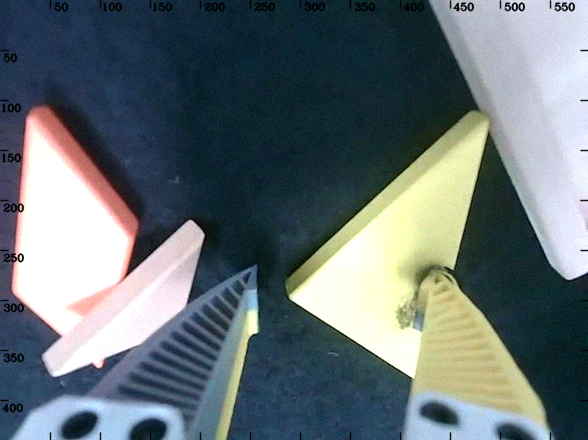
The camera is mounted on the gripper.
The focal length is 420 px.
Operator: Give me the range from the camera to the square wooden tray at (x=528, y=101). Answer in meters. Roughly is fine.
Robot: About 0.09 metres.
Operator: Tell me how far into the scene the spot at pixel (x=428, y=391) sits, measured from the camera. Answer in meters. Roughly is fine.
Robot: About 0.08 metres.
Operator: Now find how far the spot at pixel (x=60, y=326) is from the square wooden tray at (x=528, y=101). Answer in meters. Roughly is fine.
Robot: About 0.13 metres.
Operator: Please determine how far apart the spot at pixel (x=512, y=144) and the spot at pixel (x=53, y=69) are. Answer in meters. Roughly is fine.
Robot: About 0.10 metres.
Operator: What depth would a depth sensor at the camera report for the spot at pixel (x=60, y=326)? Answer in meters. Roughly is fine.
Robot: About 0.11 metres.
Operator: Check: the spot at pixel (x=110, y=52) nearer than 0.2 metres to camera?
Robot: Yes.
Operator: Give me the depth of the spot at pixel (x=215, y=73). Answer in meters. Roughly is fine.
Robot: About 0.09 metres.
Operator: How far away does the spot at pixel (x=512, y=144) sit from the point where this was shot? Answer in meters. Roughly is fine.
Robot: About 0.10 metres.
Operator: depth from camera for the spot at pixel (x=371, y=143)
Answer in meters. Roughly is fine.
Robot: About 0.10 metres.
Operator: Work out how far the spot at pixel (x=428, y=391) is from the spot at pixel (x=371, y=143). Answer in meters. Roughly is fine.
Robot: About 0.05 metres.
